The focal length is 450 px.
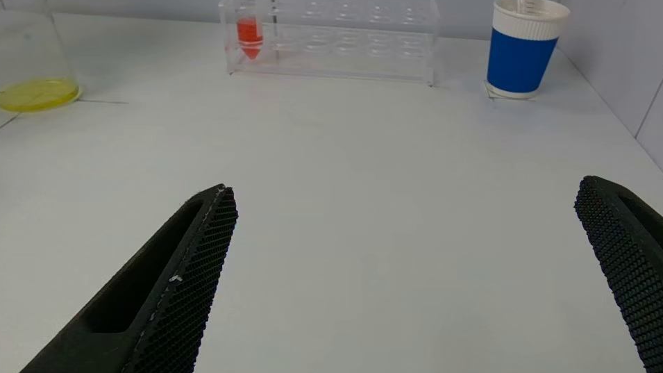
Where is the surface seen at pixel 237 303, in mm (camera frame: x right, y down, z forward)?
(-55, 69, 267)

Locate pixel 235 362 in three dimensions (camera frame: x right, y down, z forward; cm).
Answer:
(-5.0, 9.2, 23.6)

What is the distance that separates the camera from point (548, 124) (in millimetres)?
447

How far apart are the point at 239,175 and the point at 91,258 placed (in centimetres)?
12.1

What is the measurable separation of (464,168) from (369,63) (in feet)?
0.724

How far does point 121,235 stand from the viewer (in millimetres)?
316

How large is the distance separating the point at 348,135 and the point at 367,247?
0.493 feet

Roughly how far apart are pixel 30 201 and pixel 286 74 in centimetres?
28.9

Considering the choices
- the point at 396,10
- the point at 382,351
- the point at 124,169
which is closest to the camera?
the point at 382,351

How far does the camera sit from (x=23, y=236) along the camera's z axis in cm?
31.5

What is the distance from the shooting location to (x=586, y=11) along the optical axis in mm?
551

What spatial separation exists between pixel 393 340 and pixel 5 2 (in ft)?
1.368

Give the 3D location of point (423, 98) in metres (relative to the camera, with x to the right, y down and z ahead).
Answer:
(0.100, -0.094, 0.490)

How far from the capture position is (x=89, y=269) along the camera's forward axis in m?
0.290

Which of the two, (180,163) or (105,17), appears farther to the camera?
(105,17)

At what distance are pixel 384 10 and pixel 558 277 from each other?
19.54 inches

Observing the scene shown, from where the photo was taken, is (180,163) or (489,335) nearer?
(489,335)

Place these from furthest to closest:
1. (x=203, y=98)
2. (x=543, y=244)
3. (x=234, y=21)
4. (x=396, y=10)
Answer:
(x=396, y=10) → (x=234, y=21) → (x=203, y=98) → (x=543, y=244)

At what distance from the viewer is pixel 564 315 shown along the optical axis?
10.05 inches

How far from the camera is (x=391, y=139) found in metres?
0.419

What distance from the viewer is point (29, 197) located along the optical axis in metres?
0.351

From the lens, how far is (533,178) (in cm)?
37.2

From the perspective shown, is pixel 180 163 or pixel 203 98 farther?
pixel 203 98
